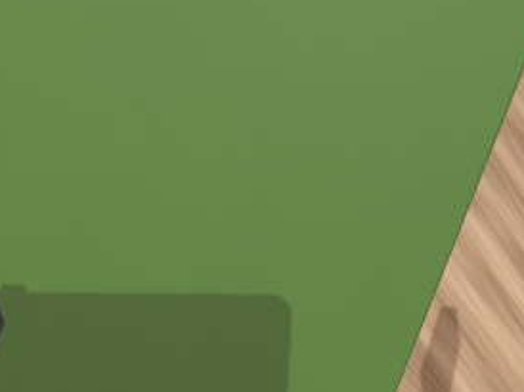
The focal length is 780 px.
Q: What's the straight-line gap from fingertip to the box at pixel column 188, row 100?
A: Approx. 2.3 in.
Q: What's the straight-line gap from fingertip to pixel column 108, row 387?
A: Approx. 3.2 in.
